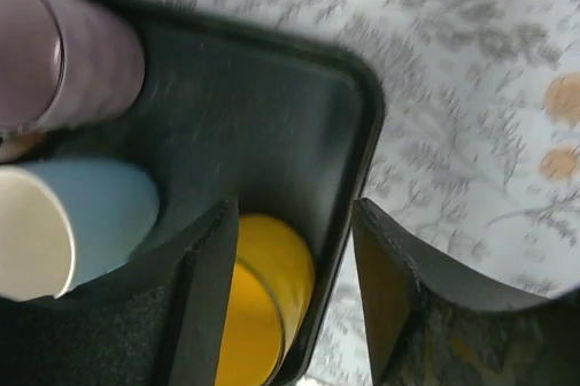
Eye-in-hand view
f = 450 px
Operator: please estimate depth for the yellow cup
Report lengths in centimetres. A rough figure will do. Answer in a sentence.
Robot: The yellow cup sits about 23 cm away.
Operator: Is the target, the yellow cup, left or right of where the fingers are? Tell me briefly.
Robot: Easy: left.
